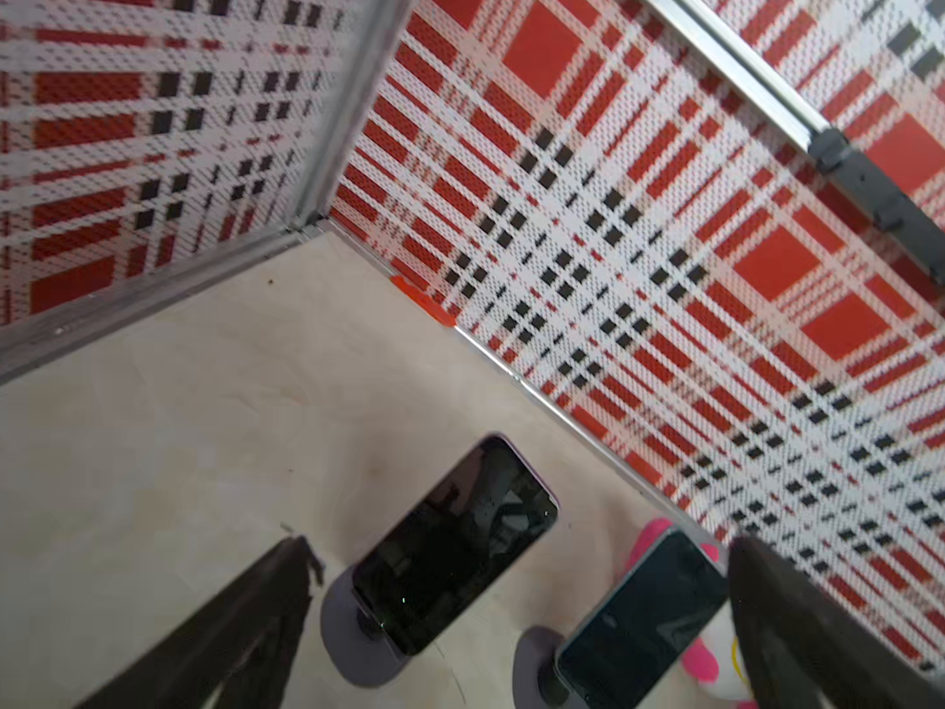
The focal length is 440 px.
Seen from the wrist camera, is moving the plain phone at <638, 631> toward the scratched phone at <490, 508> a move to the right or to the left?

left

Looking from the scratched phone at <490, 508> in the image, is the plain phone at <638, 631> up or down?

down

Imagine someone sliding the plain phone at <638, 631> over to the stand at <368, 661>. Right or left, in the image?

left

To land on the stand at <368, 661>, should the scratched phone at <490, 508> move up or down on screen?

down

